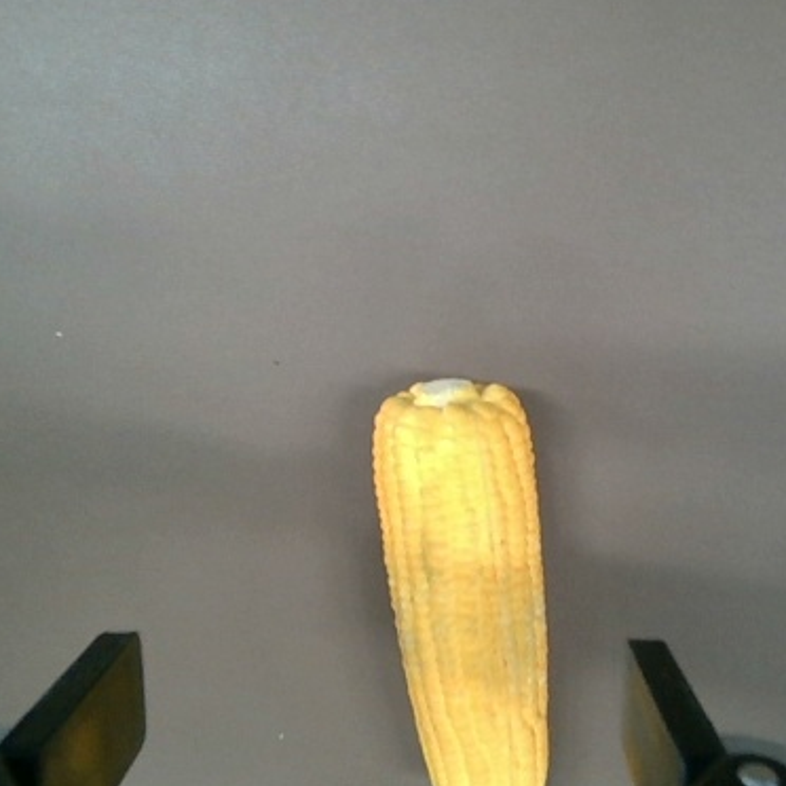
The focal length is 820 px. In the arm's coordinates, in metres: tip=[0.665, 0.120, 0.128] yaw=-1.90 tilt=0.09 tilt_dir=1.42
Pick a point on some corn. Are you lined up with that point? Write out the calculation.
Corn: pixel (455, 489)
Going straight down, the gripper lands at: (431, 519)
Error right in the image ≈ 0.008 m
Error up in the image ≈ 0.009 m
Image right, in the arm's axes = (cos(yaw), sin(yaw)) = (cos(-1.90), sin(-1.90)) = (-0.323, -0.946)
Image up, in the arm's axes = (-sin(yaw), cos(yaw)) = (0.946, -0.323)
Move = error right × image right + error up × image up = 0.008 × (-0.323, -0.946) + 0.009 × (0.946, -0.323) = (0.006, -0.010) m
Target = tip + move = (0.665, 0.120) + (0.006, -0.010) = (0.671, 0.110) m
Length of the move = √(0.006² + (-0.010)²) = 0.012 m
Lined up (within 0.02 m)? 0.012 < 0.02, so yes
